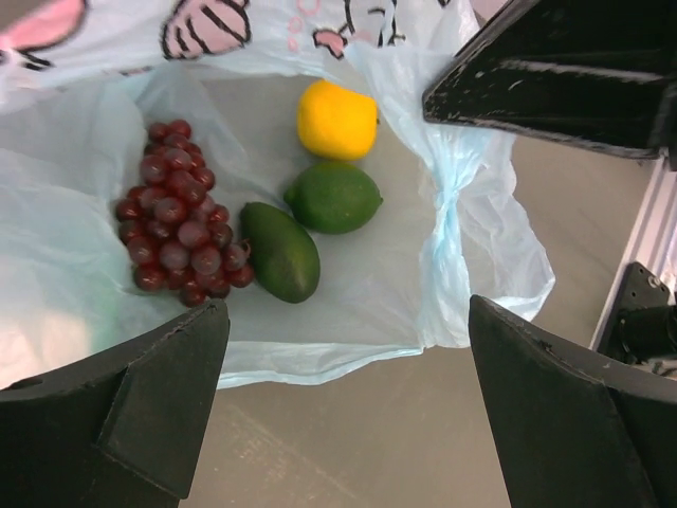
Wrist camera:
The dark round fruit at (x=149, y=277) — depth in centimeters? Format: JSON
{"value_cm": 28.6}

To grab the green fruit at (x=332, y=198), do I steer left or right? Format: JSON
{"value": "left"}

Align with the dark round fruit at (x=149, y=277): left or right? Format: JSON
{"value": "left"}

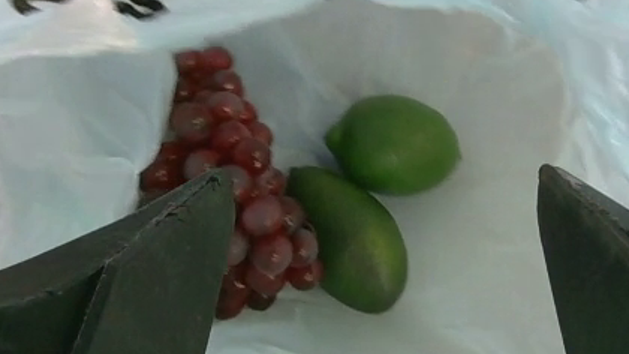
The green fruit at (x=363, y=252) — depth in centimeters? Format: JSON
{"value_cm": 32.1}

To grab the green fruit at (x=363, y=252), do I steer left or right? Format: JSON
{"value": "left"}

